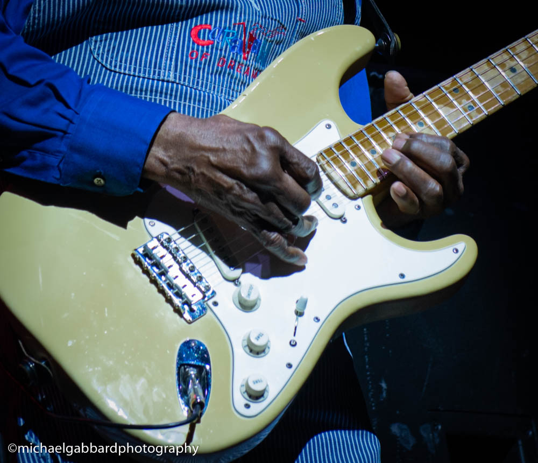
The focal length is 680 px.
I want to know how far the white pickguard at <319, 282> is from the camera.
roughly 63.4 centimetres
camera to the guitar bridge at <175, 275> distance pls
roughly 60.2 centimetres
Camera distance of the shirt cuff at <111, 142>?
roughly 59.8 centimetres
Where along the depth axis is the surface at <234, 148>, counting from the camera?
roughly 59.7 centimetres
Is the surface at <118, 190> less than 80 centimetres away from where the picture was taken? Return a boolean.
true
